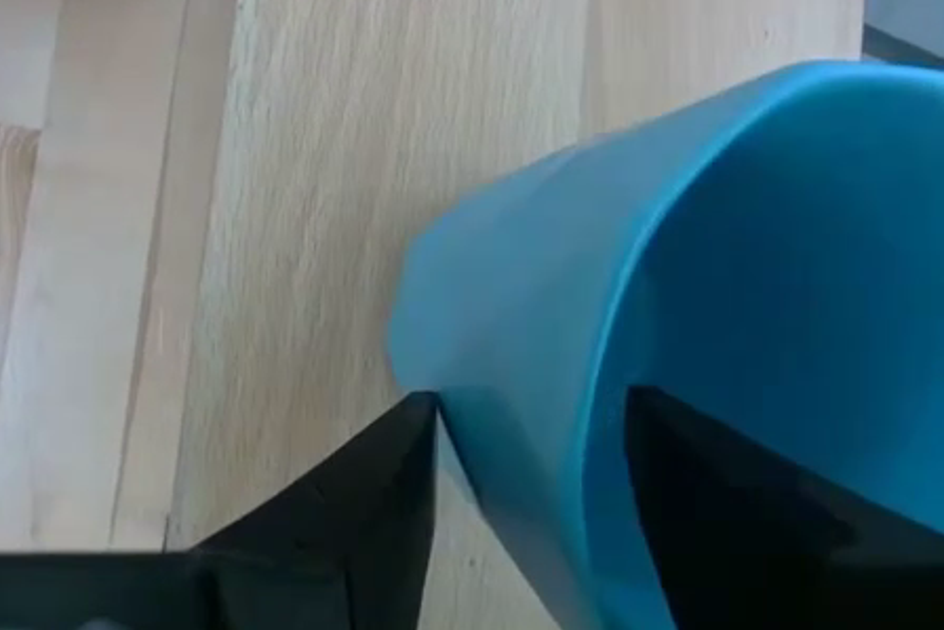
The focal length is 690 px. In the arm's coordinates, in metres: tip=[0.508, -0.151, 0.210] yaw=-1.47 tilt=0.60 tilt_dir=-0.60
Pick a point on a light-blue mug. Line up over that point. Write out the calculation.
Light-blue mug: at (793, 258)
Going straight down, the gripper lands at: (300, 388)
Error right in the picture ~ 0.061 m
Error up in the picture ~ 0.030 m
Picture right, in the arm's axes = (cos(yaw), sin(yaw)) = (cos(-1.47), sin(-1.47)) = (0.101, -0.995)
Picture up, in the arm's axes = (-sin(yaw), cos(yaw)) = (0.995, 0.101)
Move = error right * picture right + error up * picture up = 0.061 * (0.101, -0.995) + 0.030 * (0.995, 0.101) = (0.036, -0.058) m
Goal = tip + move = (0.508, -0.151) + (0.036, -0.058) = (0.544, -0.209) m
Length of the move = sqrt(0.036**2 + (-0.058)**2) = 0.068 m
Lined up to begin with (within 0.02 m)? 0.068 >= 0.02, so no
